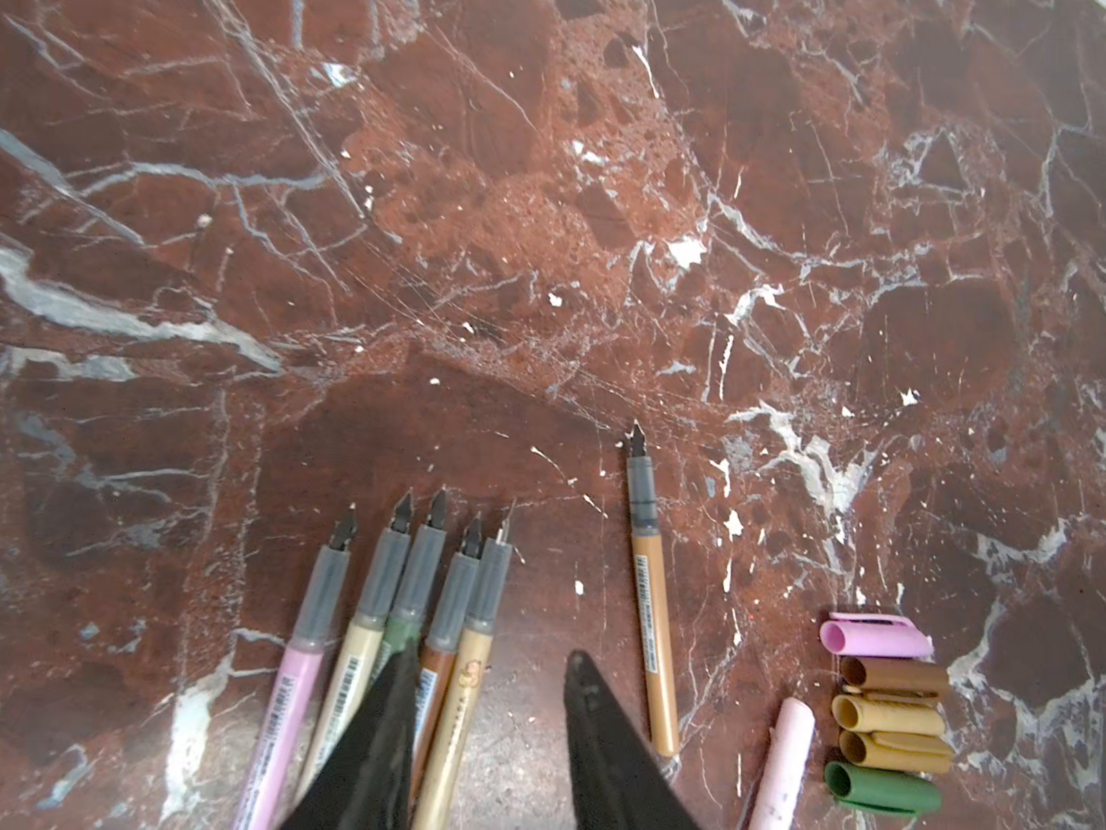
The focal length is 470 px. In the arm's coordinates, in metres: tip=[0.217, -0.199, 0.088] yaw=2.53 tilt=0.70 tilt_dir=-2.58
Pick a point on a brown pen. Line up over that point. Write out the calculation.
Brown pen: at (447, 620)
Where the gripper would land: (421, 606)
Offset right in the image ≈ 0.010 m
Offset up in the image ≈ -0.005 m
Image right, in the arm's axes = (cos(yaw), sin(yaw)) = (cos(2.53), sin(2.53)) = (-0.819, 0.574)
Image up, in the arm's axes = (-sin(yaw), cos(yaw)) = (-0.574, -0.819)
Move = offset right × image right + offset up × image up = 0.010 × (-0.819, 0.574) + (-0.005) × (-0.574, -0.819) = (-0.005, 0.010) m
Target = tip + move = (0.217, -0.199) + (-0.005, 0.010) = (0.212, -0.189) m
Distance to move = √((-0.005)² + 0.010²) = 0.011 m
Lined up already (within 0.02 m)? 0.011 < 0.02, so yes
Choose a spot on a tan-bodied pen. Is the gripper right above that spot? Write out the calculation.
Tan-bodied pen: at (645, 537)
Where the gripper would land: (421, 606)
Offset right in the image ≈ 0.092 m
Offset up in the image ≈ 0.018 m
Image right, in the arm's axes = (cos(yaw), sin(yaw)) = (cos(2.53), sin(2.53)) = (-0.819, 0.574)
Image up, in the arm's axes = (-sin(yaw), cos(yaw)) = (-0.574, -0.819)
Move = offset right × image right + offset up × image up = 0.092 × (-0.819, 0.574) + 0.018 × (-0.574, -0.819) = (-0.086, 0.038) m
Target = tip + move = (0.217, -0.199) + (-0.086, 0.038) = (0.131, -0.161) m
Distance to move = √((-0.086)² + 0.038²) = 0.094 m
Lined up (within 0.02 m)? 0.094 ≥ 0.02, so no
